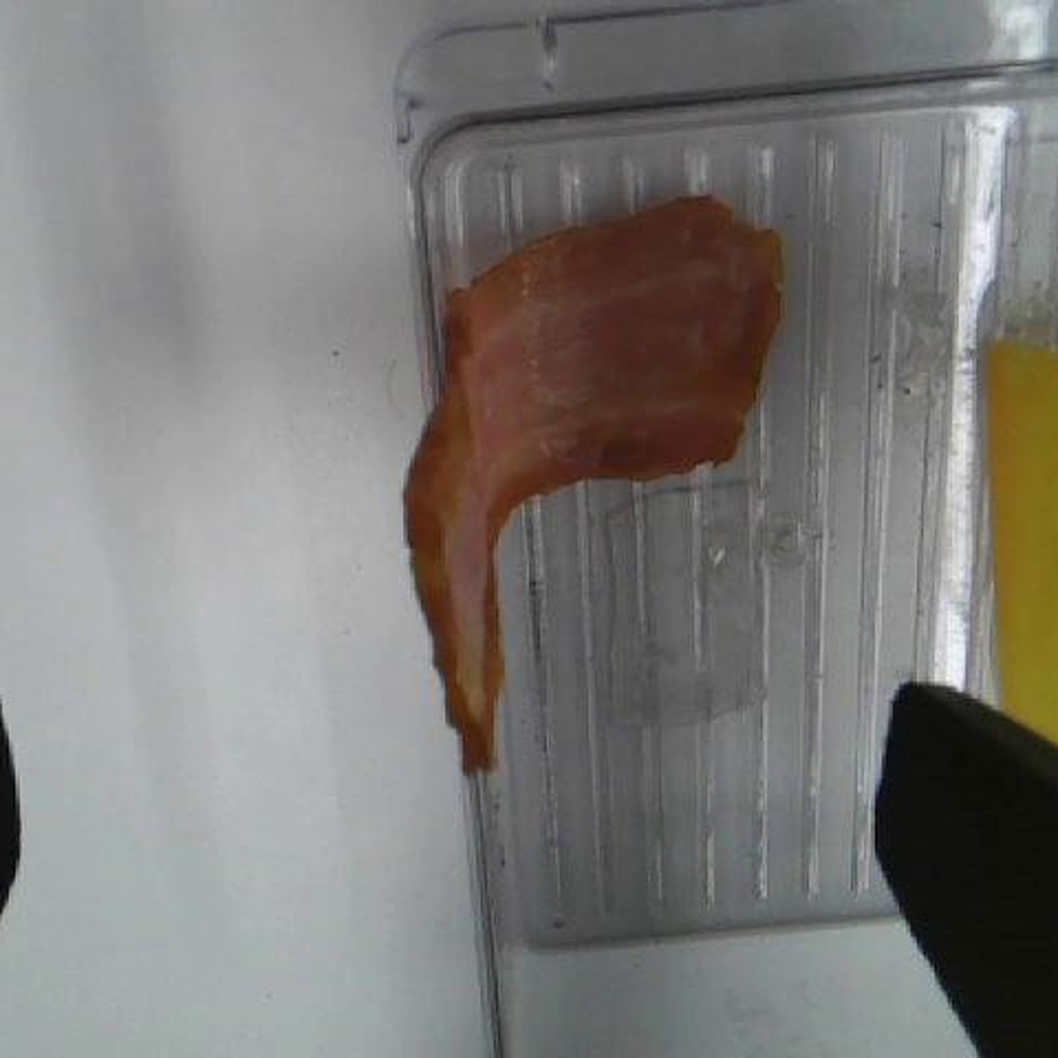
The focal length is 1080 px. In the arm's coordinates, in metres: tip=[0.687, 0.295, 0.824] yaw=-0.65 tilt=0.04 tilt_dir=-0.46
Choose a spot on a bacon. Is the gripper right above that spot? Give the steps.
Bacon: pixel (607, 353)
Where the gripper would land: (446, 757)
Offset right in the picture ~ 0.033 m
Offset up in the picture ~ 0.025 m
Picture right, in the arm's axes = (cos(yaw), sin(yaw)) = (cos(-0.65), sin(-0.65)) = (0.796, -0.605)
Picture up, in the arm's axes = (-sin(yaw), cos(yaw)) = (0.605, 0.796)
Move = offset right * picture right + offset up * picture up = 0.033 * (0.796, -0.605) + 0.025 * (0.605, 0.796) = (0.041, 0.000) m
Goal = tip + move = (0.687, 0.295) + (0.041, 0.000) = (0.728, 0.295) m
Length of the move = sqrt(0.041**2 + 0.000**2) = 0.041 m
Lined up (within 0.02 m)? 0.041 >= 0.02, so no
